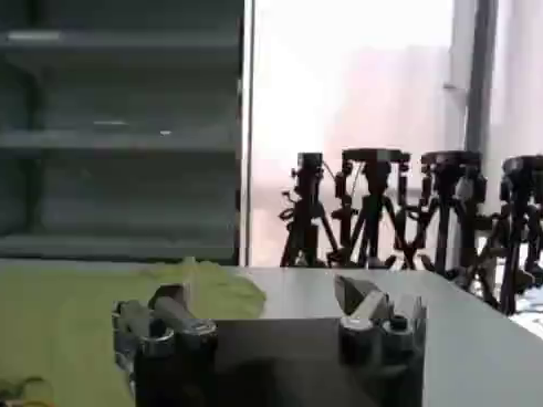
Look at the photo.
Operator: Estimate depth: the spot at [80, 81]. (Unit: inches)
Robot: 61.0
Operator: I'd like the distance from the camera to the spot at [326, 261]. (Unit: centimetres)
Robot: 133.8
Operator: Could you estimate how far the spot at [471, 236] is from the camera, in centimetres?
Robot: 129.8
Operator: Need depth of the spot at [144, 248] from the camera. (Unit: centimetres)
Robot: 122.0
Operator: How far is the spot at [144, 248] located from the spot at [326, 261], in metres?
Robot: 0.644
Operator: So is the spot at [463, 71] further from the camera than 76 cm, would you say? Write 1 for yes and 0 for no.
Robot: 1
